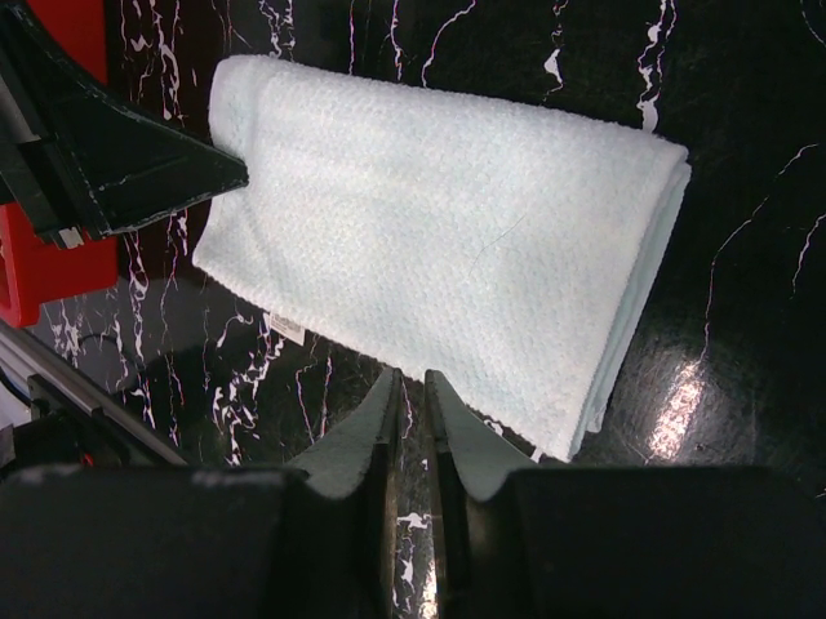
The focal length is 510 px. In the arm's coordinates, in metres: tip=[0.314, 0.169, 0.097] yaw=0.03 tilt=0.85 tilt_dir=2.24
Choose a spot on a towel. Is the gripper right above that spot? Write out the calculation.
Towel: at (478, 239)
Where the gripper would land: (512, 329)
Error right in the image ≈ -0.016 m
Error up in the image ≈ 0.036 m
Image right, in the arm's axes = (cos(yaw), sin(yaw)) = (cos(0.03), sin(0.03)) = (1.000, 0.030)
Image up, in the arm's axes = (-sin(yaw), cos(yaw)) = (-0.030, 1.000)
Move = error right × image right + error up × image up = -0.016 × (1.000, 0.030) + 0.036 × (-0.030, 1.000) = (-0.017, 0.036) m
Goal = tip + move = (0.314, 0.169) + (-0.017, 0.036) = (0.297, 0.205) m
Length of the move = √((-0.017)² + 0.036²) = 0.040 m
Lined up (within 0.02 m)? 0.040 ≥ 0.02, so no
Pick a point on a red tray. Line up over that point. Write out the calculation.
Red tray: at (39, 271)
Where the gripper would land: (512, 329)
Error right in the image ≈ -0.330 m
Error up in the image ≈ 0.008 m
Image right, in the arm's axes = (cos(yaw), sin(yaw)) = (cos(0.03), sin(0.03)) = (1.000, 0.030)
Image up, in the arm's axes = (-sin(yaw), cos(yaw)) = (-0.030, 1.000)
Move = error right × image right + error up × image up = -0.330 × (1.000, 0.030) + 0.008 × (-0.030, 1.000) = (-0.330, -0.002) m
Goal = tip + move = (0.314, 0.169) + (-0.330, -0.002) = (-0.016, 0.167) m
Length of the move = √((-0.330)² + (-0.002)²) = 0.330 m
Lined up already (within 0.02 m)? 0.330 ≥ 0.02, so no
